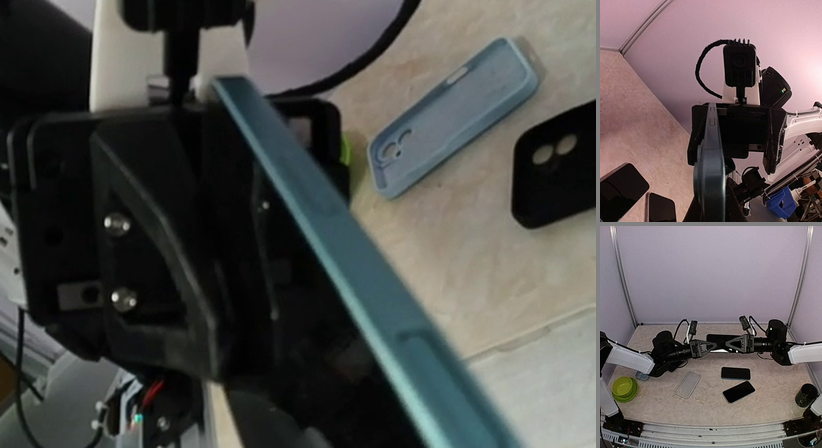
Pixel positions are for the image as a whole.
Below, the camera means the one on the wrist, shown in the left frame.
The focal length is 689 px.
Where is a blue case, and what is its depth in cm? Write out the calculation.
Location: (455, 115)
Endpoints: (372, 174), (526, 58)
Size in the image = sqrt((526 - 372)^2 + (174 - 58)^2) = 193 px
Actual size: about 15.5 cm
Distance = focal length * actual size / size in the image = 689 * 15.5 / 193 = 55.3 cm
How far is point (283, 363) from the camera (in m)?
0.101
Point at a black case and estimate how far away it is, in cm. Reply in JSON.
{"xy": [588, 160], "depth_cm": 38.4}
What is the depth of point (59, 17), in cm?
27.0
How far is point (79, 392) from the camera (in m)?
0.769
